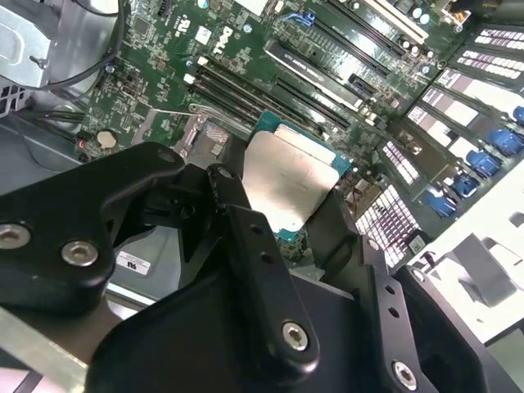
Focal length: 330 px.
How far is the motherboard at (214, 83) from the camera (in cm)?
33.1
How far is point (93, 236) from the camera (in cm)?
6.5
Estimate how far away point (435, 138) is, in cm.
27.6
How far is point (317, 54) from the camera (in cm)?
30.7
